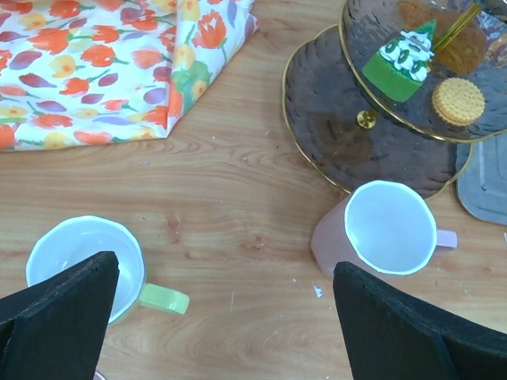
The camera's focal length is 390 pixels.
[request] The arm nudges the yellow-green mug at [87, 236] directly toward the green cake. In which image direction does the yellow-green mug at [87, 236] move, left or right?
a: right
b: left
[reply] a
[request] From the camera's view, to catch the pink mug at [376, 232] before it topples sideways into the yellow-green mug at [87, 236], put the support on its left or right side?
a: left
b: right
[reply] a
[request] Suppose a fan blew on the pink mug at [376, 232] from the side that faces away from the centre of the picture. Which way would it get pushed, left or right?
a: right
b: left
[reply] b
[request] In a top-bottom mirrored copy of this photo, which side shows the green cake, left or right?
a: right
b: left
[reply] a
